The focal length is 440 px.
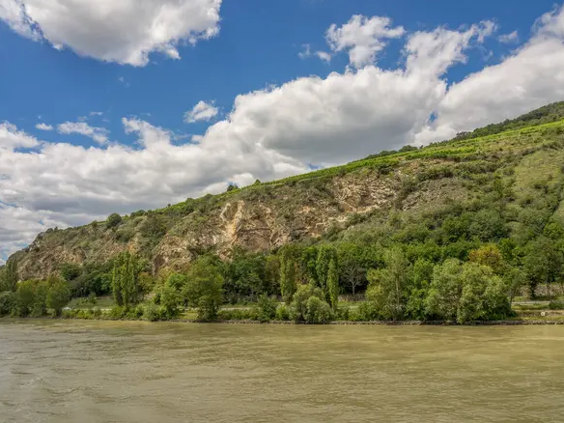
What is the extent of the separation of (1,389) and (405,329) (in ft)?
118

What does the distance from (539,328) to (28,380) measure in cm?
4243

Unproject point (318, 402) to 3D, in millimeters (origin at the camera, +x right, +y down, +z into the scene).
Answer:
(1570, 8270, 19247)

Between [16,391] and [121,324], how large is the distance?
44.4m

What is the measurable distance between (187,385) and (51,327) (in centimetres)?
4966

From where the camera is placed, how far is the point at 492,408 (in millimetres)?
17480

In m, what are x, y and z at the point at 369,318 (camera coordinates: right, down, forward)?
(10.75, 13.16, 54.62)

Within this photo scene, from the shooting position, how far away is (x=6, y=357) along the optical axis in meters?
34.7

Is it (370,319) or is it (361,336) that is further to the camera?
(370,319)

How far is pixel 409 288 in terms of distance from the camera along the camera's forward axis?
54501 millimetres

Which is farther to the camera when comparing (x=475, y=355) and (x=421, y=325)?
(x=421, y=325)

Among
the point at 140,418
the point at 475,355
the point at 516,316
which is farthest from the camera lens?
the point at 516,316

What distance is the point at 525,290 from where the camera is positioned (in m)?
59.5

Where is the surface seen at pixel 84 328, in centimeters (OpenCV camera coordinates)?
(-2684, 1598, 6043)

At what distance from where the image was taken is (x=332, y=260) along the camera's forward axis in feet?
202

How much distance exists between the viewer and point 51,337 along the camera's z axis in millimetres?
49799

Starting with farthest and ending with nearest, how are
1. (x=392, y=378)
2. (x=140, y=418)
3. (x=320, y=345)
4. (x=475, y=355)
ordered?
(x=320, y=345), (x=475, y=355), (x=392, y=378), (x=140, y=418)

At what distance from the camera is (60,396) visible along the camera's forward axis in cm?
2175

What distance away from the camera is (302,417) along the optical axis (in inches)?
671

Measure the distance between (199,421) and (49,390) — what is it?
10906 mm

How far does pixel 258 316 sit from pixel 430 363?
1459 inches

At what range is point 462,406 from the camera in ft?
58.7

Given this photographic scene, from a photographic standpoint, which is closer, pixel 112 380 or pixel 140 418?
pixel 140 418
